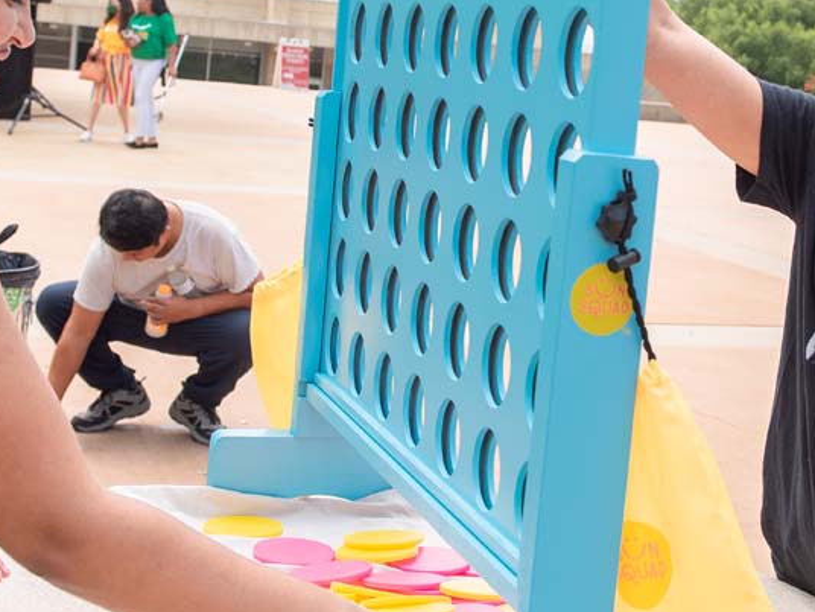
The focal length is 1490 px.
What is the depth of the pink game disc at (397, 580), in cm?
206.2
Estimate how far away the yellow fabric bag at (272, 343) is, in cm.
243.2
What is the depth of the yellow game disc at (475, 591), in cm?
206.6
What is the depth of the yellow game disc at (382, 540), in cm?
221.1
